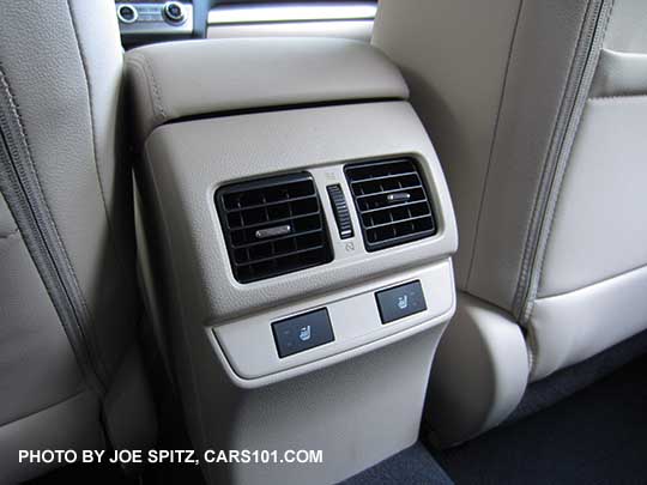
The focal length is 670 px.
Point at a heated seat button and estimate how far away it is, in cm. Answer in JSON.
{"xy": [302, 332], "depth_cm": 45.2}
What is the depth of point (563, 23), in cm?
44.0
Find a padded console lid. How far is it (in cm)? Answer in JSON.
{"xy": [253, 76], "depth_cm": 45.8}
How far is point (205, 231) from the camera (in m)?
0.42
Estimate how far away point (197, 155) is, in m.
0.42
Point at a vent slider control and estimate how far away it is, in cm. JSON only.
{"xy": [340, 211], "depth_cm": 45.6}
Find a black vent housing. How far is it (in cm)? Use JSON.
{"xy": [273, 226], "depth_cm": 44.0}
